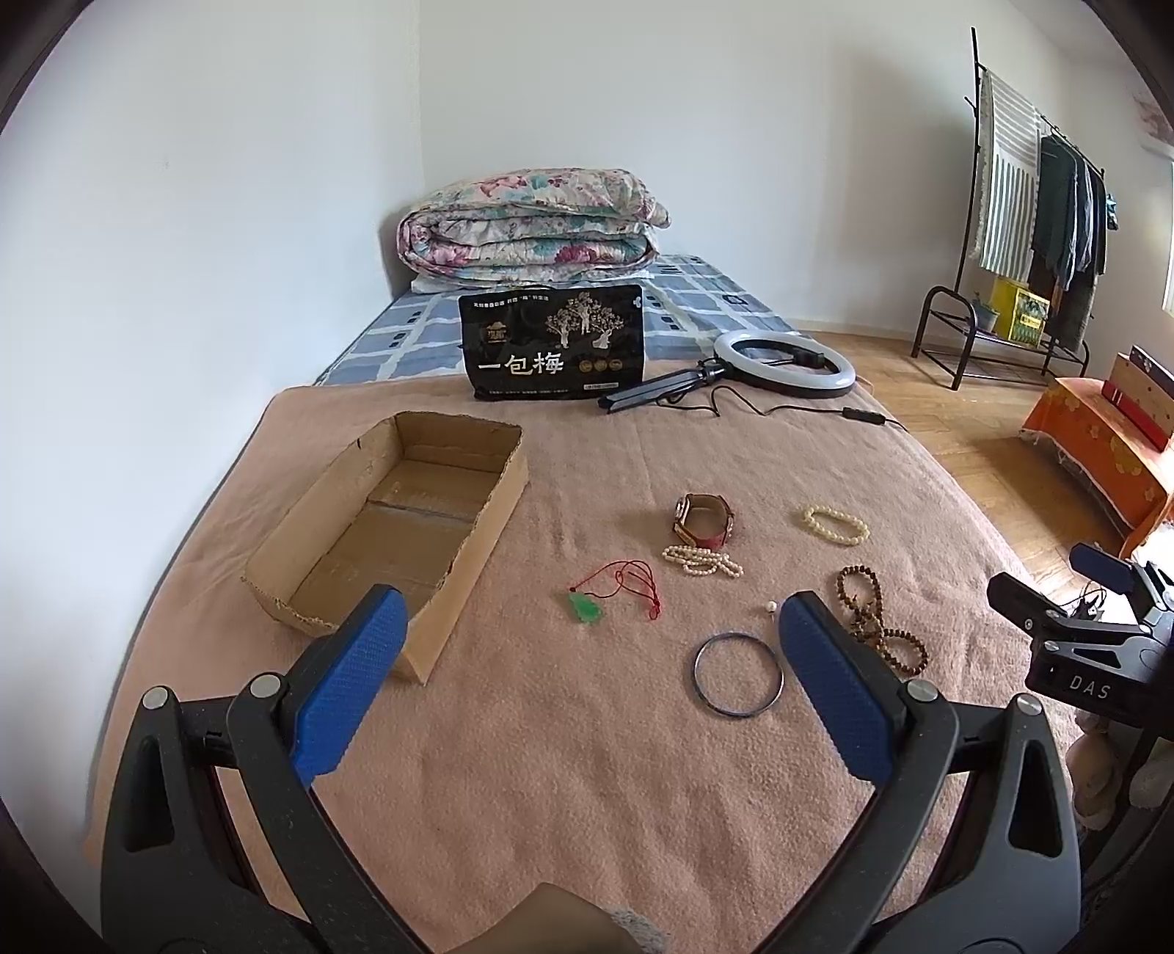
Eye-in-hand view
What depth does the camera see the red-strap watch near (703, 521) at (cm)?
41.8
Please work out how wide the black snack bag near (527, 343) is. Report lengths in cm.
14.6
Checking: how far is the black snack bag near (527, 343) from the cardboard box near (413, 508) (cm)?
26.2
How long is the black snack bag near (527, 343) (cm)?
23.6
